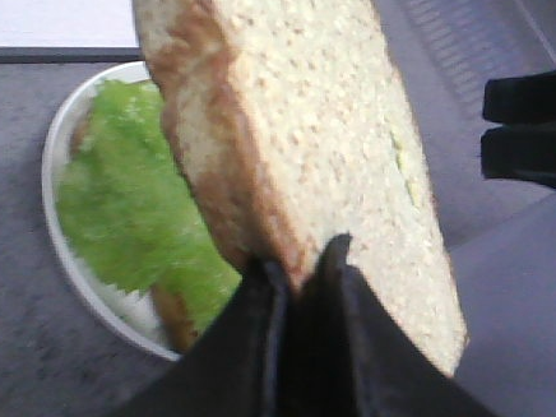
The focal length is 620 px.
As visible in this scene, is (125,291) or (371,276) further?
(125,291)

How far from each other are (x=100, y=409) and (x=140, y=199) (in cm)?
9.5

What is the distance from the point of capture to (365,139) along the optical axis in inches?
6.17

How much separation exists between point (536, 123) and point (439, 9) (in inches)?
17.76

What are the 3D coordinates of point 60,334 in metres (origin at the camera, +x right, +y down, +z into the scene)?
(-0.096, 0.056, 0.290)

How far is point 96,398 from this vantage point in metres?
0.287

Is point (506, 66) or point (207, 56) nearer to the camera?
point (207, 56)

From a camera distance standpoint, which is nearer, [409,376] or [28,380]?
[409,376]

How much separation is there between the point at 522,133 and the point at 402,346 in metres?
0.244

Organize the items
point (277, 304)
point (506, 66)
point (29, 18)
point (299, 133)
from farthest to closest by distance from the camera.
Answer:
point (506, 66), point (29, 18), point (299, 133), point (277, 304)

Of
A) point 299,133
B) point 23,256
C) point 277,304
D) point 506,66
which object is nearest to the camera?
point 277,304

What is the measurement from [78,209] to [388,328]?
0.748 feet

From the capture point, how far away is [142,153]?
0.312 meters

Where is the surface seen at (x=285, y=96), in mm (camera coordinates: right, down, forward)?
(1, -22, 124)

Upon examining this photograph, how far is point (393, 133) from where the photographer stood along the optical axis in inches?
6.95

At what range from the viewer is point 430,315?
176mm

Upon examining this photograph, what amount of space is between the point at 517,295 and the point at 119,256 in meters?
0.663

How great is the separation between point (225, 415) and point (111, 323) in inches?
9.03

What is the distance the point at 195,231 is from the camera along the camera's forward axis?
1.032 feet

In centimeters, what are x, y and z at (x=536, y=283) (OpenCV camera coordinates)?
(33.7, 9.8, 81.3)

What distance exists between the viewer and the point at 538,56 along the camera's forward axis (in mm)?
903

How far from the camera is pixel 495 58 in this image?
79.1 centimetres

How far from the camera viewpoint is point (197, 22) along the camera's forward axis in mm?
112
